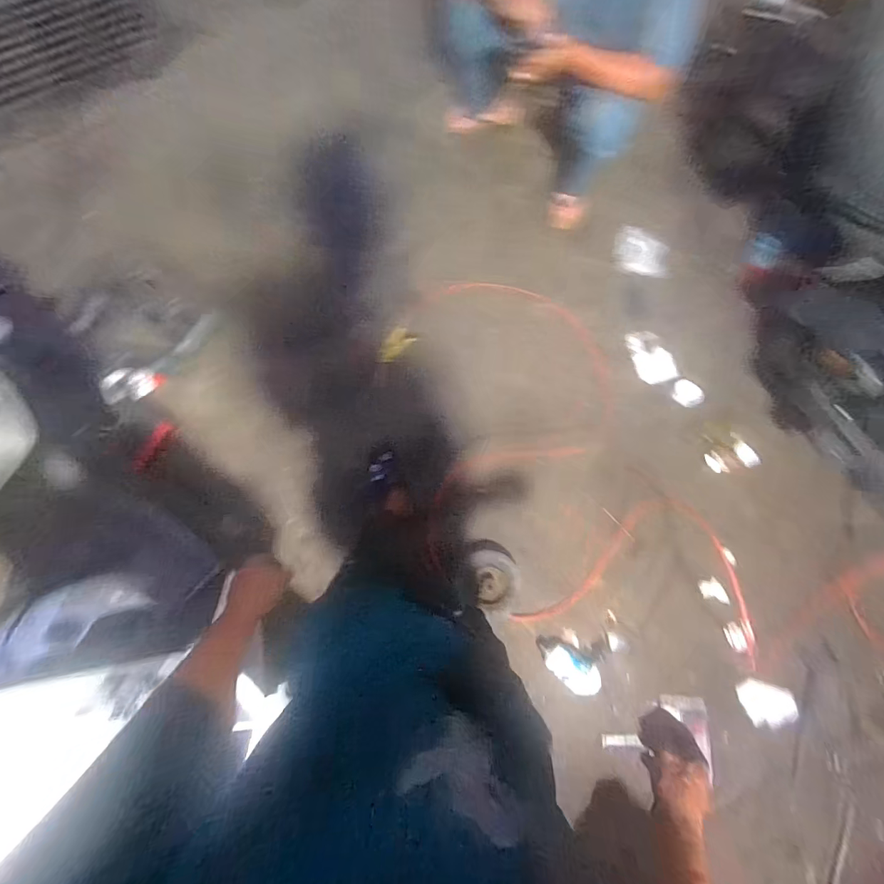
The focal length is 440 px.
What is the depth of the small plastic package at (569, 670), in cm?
123.6
